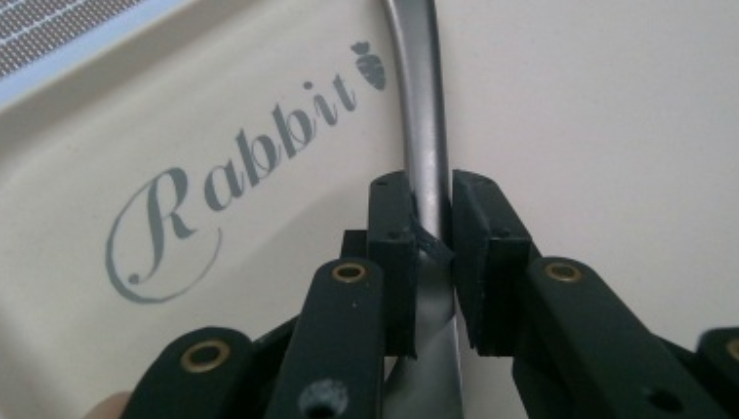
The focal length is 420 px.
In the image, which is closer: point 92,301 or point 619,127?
point 92,301

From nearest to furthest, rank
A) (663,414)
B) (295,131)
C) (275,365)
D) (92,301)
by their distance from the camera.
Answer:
(663,414) → (275,365) → (92,301) → (295,131)

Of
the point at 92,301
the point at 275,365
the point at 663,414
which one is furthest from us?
the point at 92,301

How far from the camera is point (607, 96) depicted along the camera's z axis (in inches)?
5.43

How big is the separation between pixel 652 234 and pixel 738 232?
0.028m

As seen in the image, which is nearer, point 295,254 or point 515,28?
point 295,254

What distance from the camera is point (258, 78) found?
0.438 ft

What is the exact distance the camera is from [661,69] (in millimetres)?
143

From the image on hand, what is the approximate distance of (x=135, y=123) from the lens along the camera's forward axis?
0.126 metres

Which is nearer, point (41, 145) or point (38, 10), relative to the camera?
point (41, 145)

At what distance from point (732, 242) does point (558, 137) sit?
59mm

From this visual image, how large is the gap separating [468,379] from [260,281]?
0.056 metres

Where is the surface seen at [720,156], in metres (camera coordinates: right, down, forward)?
(0.114, -0.017, 0.131)

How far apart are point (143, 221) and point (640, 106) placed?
6.19 inches

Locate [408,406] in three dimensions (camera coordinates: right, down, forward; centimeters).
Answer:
(0.8, 4.1, 8.9)

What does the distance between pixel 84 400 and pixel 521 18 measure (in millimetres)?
171

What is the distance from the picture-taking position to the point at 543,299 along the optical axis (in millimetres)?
66

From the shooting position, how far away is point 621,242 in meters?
0.119

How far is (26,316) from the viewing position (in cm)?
10.4

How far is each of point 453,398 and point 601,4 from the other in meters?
0.150

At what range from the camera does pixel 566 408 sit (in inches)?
2.34

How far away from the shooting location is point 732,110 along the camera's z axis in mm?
138

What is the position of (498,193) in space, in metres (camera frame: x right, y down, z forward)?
(0.028, -0.003, 0.091)
